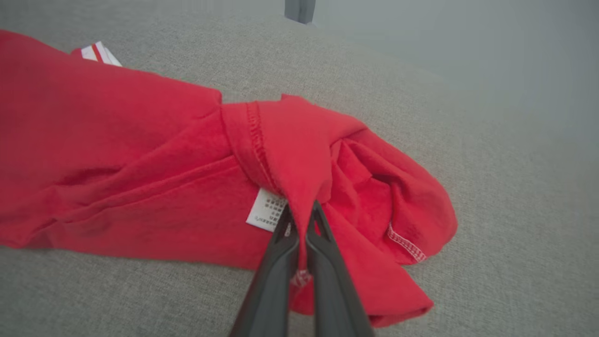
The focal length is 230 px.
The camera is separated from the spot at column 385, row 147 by 161 mm.
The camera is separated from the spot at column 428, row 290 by 147 mm.
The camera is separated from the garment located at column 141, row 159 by 105 mm.
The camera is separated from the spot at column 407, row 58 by 548 mm.
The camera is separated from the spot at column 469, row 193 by 193 mm.
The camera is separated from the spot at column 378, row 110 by 226 mm.
